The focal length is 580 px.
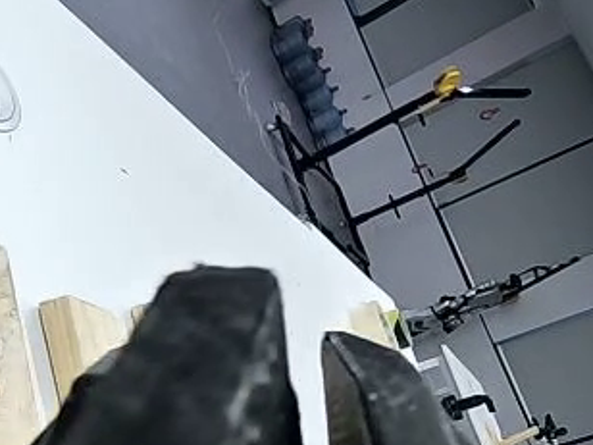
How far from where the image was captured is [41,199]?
318 mm

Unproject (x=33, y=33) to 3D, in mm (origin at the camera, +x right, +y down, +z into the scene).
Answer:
(-169, -119, 394)

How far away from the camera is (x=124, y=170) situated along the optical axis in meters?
0.43

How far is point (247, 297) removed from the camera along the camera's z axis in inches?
2.64

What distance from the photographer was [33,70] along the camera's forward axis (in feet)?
1.23

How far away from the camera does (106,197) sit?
385 millimetres

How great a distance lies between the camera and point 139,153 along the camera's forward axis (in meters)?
0.46

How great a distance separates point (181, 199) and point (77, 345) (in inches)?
9.79

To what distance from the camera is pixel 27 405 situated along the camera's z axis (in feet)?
0.68

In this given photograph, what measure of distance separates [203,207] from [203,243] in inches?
1.93

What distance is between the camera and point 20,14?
1.273ft

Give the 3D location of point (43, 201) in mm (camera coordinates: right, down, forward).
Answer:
(-138, -11, 319)

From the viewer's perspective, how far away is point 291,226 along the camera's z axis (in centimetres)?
80.7

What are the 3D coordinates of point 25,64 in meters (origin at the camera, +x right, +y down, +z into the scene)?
(-0.165, -0.094, 0.369)
